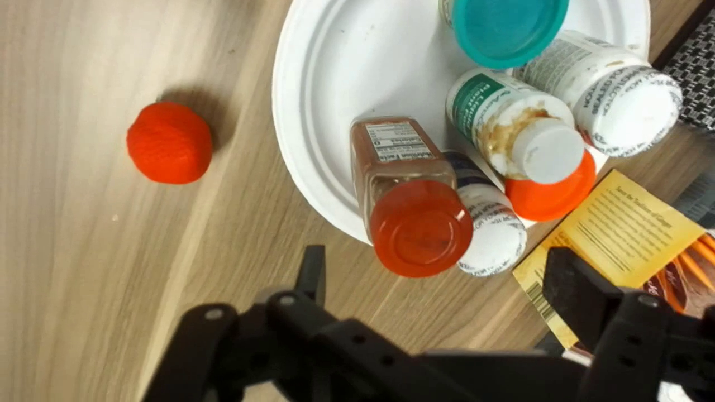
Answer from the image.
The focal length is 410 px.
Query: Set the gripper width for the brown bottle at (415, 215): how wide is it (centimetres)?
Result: Roughly 4.7 cm
